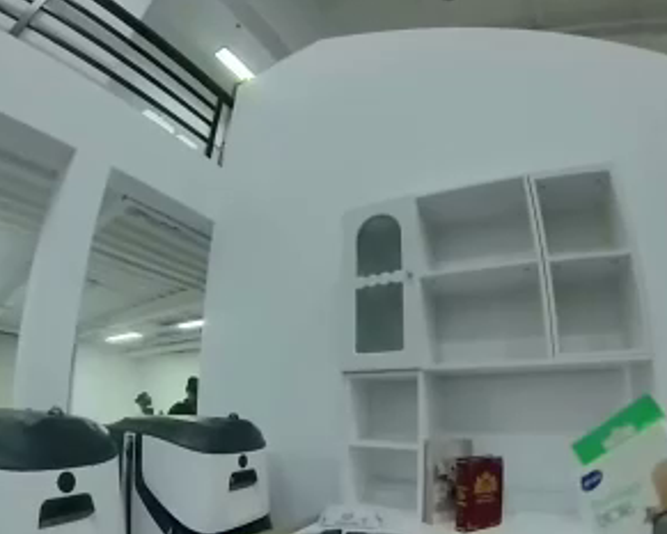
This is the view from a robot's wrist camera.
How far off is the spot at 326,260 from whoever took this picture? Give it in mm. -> ~1748 mm
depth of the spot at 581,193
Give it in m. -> ~1.126 m
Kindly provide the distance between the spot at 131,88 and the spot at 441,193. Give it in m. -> ~2.257 m
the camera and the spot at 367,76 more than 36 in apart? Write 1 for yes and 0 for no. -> 1
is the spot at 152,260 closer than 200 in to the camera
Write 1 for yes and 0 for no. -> 1
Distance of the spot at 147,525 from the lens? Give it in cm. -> ~91.3 cm
